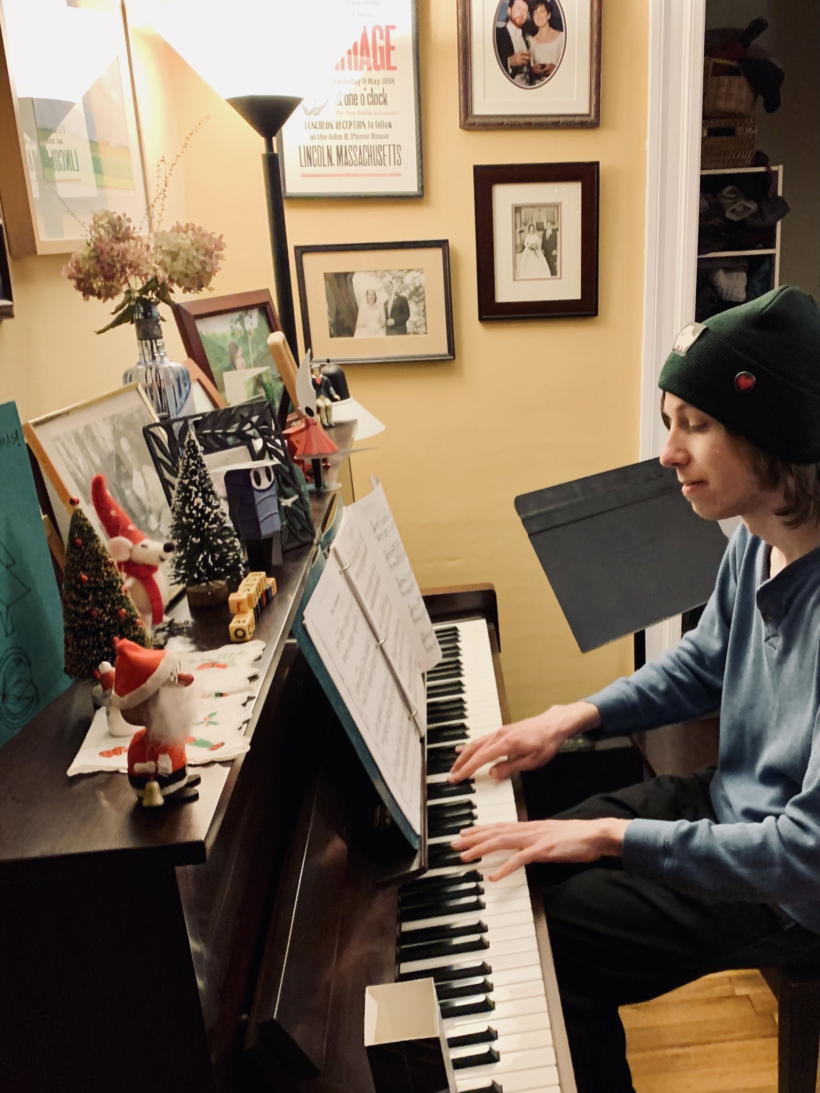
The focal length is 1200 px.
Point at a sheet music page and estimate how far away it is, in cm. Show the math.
Position in the image: (367, 687)
Edge pixels: (322, 574), (420, 832)
Apparent size = sqrt((420 - 322)^2 + (832 - 574)^2) = 276 px
Real size ≈ 26.9 cm
Depth = focal length * real size / apparent size = 1200 * 26.9 / 276 = 117.0 cm
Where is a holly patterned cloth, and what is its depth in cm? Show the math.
Position in the image: (213, 713)
Edge pixels: (69, 776), (257, 675)
Apparent size = sqrt((257 - 69)^2 + (776 - 675)^2) = 213 px
Real size ≈ 16.6 cm
Depth = focal length * real size / apparent size = 1200 * 16.6 / 213 = 93.5 cm
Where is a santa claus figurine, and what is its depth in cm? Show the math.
Position in the image: (160, 720)
Edge pixels: (140, 646), (164, 801)
Apparent size = sqrt((164 - 140)^2 + (801 - 646)^2) = 157 px
Real size ≈ 11.1 cm
Depth = focal length * real size / apparent size = 1200 * 11.1 / 157 = 84.8 cm
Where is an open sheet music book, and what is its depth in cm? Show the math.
Position in the image: (376, 646)
Edge pixels: (357, 502), (416, 833)
Apparent size = sqrt((416 - 357)^2 + (833 - 502)^2) = 336 px
Real size ≈ 35.2 cm
Depth = focal length * real size / apparent size = 1200 * 35.2 / 336 = 125.7 cm
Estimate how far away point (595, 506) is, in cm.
160.8
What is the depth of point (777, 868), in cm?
118.2
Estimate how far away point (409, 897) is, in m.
1.168
